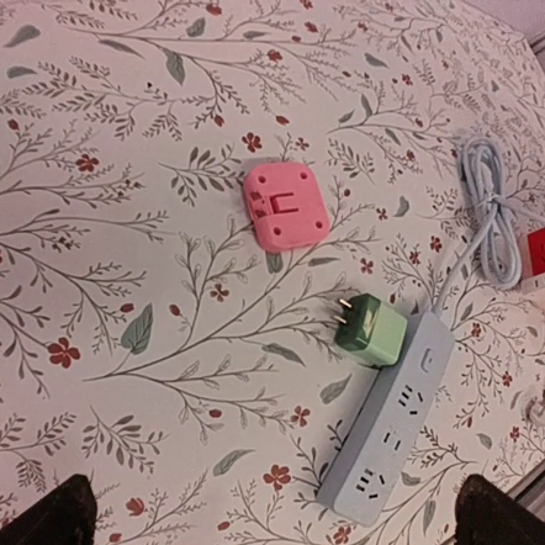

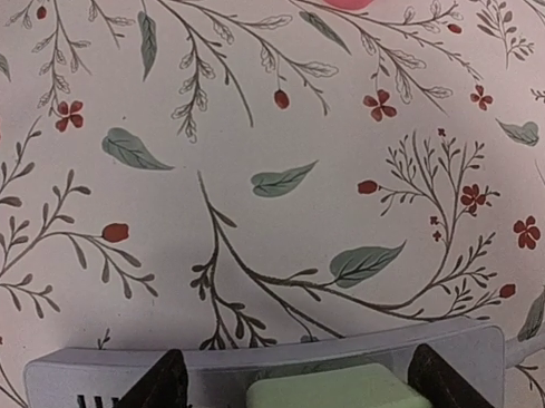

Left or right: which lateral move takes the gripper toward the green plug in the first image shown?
right

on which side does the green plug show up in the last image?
right

